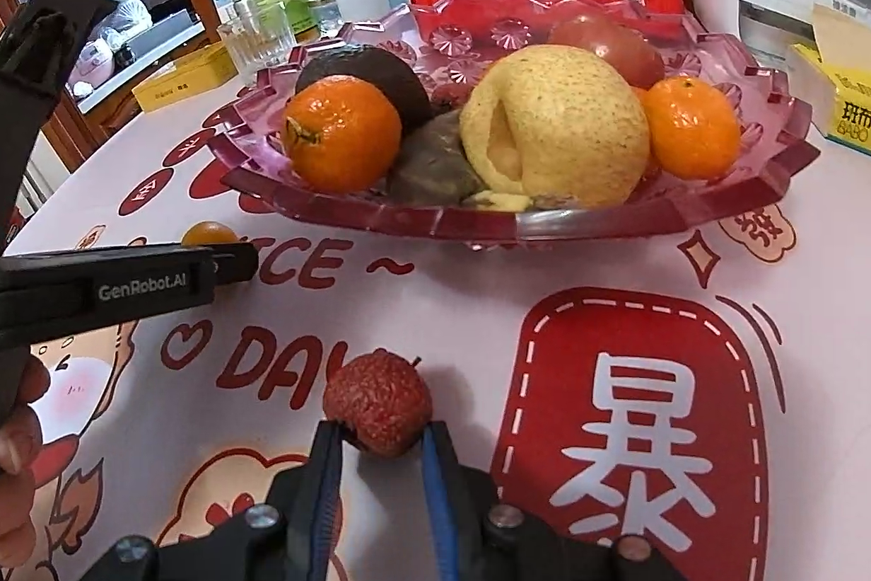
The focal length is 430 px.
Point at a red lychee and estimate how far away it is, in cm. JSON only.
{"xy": [377, 402], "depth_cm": 11.7}
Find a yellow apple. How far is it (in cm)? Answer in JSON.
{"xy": [563, 135], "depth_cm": 10.9}
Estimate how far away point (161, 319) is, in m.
0.21
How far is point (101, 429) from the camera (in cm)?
17.4
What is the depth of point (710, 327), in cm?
12.7
